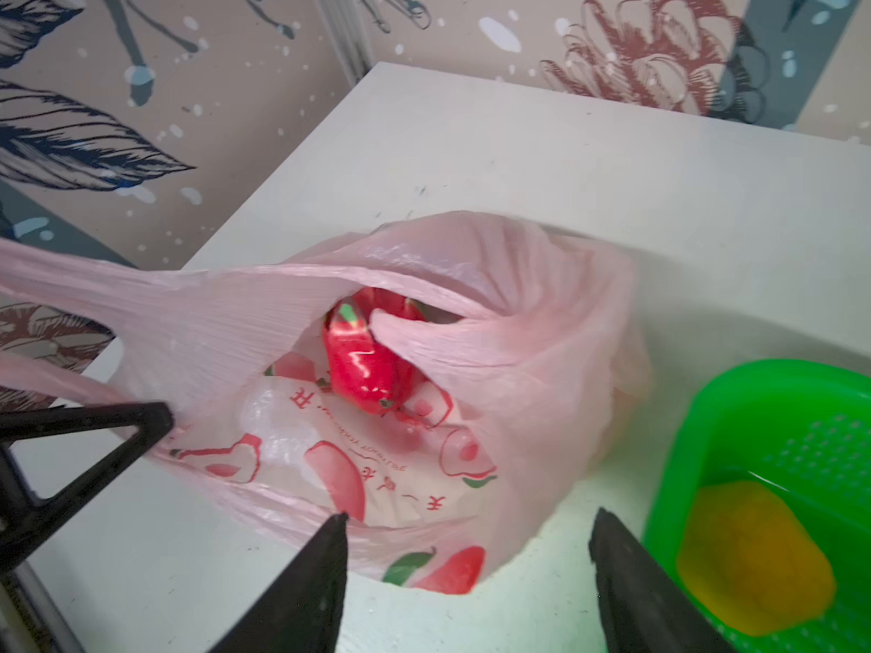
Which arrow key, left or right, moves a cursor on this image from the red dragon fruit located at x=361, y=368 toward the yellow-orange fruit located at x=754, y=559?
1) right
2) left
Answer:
1)
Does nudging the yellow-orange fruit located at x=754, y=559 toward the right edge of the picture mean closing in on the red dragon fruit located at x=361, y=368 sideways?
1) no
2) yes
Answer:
1)
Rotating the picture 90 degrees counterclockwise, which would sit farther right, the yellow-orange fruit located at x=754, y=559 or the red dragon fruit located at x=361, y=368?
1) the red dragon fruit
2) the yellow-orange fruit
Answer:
2)
